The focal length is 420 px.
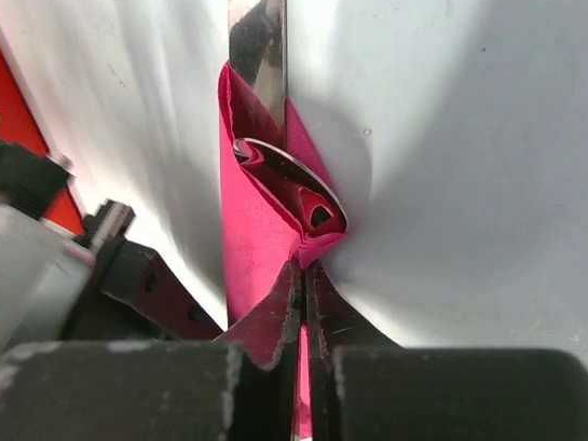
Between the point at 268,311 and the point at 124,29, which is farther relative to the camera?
the point at 124,29

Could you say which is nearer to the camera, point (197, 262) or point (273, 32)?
point (273, 32)

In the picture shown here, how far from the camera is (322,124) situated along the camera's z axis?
0.365 ft

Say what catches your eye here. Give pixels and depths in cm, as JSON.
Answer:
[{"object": "tabletop", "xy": [477, 120], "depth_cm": 8.2}, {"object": "paper napkin", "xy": [248, 228], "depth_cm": 14.9}, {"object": "utensils", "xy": [257, 33], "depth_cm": 10.7}]

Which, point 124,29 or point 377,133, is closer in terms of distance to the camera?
point 377,133

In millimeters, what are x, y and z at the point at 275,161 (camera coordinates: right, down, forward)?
(-5, -17, 123)

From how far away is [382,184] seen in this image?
0.11m

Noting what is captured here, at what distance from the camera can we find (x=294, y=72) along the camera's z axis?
0.354 ft

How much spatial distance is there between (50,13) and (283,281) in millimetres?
164

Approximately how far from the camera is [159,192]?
21.2cm

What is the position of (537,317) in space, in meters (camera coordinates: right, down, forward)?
(0.058, 0.023, 0.098)

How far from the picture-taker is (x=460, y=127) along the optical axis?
0.281ft

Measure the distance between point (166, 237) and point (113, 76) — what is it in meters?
0.09

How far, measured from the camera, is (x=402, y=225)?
0.366 ft

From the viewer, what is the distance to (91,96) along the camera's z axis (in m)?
0.20

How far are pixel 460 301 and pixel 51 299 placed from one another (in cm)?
10.1

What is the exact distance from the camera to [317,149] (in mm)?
118

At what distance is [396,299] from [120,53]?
0.450ft
